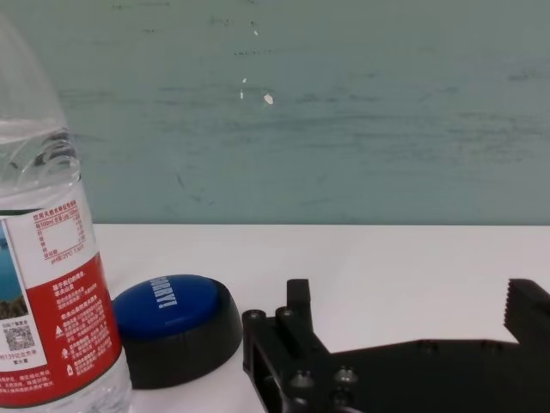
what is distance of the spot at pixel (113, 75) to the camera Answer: 515mm
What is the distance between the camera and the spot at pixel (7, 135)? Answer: 200mm
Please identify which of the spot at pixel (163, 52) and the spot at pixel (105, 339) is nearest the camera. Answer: The spot at pixel (105, 339)
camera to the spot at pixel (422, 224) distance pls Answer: 486mm
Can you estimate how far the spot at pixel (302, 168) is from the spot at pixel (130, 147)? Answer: 183mm
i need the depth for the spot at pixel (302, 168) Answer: 496mm
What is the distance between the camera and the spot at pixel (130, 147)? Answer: 539mm
